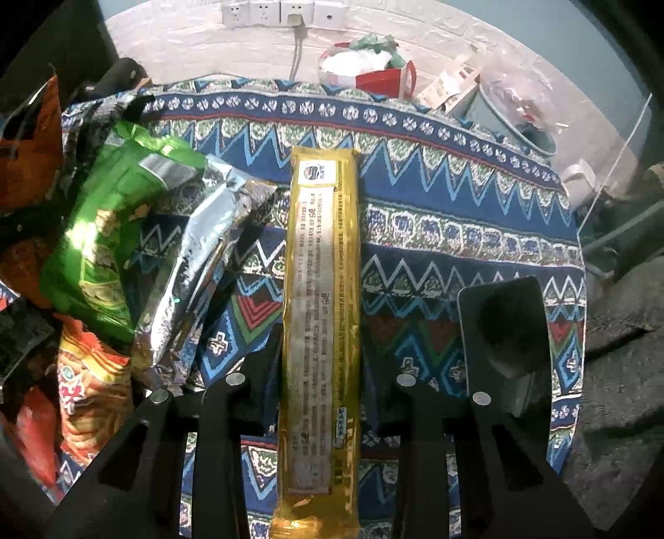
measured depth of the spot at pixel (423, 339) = 5.3 inches
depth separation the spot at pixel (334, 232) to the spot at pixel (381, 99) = 1.5 inches
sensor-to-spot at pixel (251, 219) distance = 5.7 inches
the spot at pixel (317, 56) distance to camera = 20.4 inches
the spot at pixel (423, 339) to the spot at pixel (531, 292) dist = 3.5 inches
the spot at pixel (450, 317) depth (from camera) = 5.4 inches
